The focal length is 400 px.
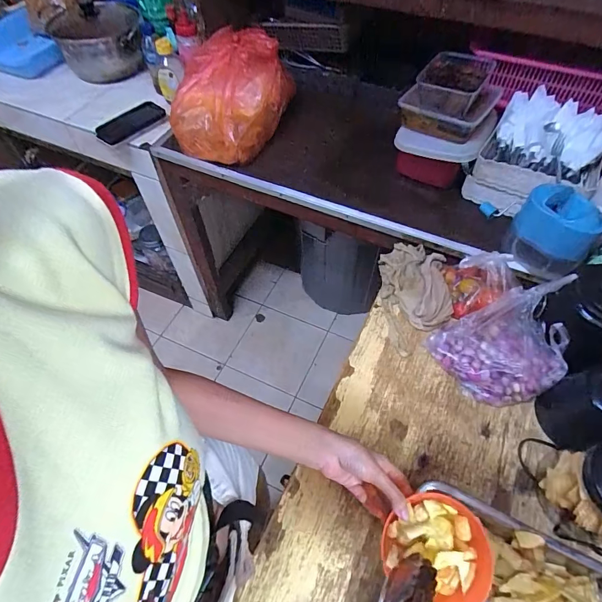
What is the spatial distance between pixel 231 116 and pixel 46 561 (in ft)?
2.98

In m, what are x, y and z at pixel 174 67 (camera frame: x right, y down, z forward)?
(-0.337, -0.623, 1.068)

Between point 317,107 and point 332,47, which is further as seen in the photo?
point 317,107

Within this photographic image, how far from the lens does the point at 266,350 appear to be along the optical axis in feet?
5.21

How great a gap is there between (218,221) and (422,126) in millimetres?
846

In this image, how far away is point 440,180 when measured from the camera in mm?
885

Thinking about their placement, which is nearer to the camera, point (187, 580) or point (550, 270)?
point (187, 580)

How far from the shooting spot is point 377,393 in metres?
0.67

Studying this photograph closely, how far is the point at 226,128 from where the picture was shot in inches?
36.12

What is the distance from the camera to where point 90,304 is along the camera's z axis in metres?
0.21

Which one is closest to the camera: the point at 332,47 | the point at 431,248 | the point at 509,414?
the point at 509,414

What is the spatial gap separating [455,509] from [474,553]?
0.152ft

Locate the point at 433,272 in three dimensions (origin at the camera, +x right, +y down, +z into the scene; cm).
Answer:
(24.5, -5.4, 74.3)

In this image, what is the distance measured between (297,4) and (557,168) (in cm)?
81.6

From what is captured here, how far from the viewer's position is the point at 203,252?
1.33 meters

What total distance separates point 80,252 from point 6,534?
12.8 cm

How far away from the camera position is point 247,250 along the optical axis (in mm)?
1718

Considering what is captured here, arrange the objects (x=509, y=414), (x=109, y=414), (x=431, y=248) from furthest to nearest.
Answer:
(x=431, y=248) > (x=509, y=414) > (x=109, y=414)

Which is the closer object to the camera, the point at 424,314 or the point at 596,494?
the point at 596,494

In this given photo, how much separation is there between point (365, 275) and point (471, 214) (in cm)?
55.7

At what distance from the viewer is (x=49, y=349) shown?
0.610 feet

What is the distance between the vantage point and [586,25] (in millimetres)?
753

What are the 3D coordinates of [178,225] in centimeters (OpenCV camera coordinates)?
(-39.1, -24.0, 127.9)
